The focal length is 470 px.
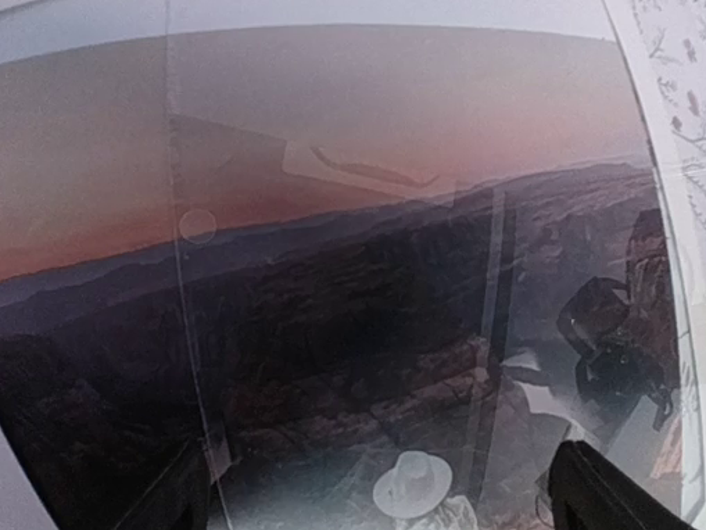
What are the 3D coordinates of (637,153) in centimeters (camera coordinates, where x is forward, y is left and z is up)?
(17.4, -12.3, 4.7)

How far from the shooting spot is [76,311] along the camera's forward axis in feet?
0.302

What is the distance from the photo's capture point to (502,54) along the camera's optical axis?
0.144 meters

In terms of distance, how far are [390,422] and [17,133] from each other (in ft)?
0.387

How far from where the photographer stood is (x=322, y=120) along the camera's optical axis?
0.117 metres

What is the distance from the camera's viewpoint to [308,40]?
0.380 ft

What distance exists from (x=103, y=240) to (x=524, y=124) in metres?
0.131

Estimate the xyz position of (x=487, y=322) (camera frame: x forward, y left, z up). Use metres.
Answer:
(0.136, -0.040, -0.017)

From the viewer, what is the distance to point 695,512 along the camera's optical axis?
0.673 ft

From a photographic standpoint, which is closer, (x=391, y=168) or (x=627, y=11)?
(x=391, y=168)

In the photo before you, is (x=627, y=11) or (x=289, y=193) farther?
(x=627, y=11)

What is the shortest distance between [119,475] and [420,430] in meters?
0.080

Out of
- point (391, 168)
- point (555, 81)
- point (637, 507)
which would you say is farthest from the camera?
point (555, 81)

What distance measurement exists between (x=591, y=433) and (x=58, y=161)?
0.624ft

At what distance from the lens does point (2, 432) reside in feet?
0.272

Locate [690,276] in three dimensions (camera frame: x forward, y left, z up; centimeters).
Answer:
(19.5, -16.8, -0.9)

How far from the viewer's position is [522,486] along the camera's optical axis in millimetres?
142

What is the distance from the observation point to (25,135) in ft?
0.288

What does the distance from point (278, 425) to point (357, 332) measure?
0.101ft

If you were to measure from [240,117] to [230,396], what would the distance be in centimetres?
6.6

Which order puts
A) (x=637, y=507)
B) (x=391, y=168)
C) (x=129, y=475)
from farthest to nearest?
(x=391, y=168) > (x=129, y=475) > (x=637, y=507)

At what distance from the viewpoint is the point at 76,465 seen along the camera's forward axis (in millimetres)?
90

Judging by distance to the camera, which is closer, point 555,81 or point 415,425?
point 415,425
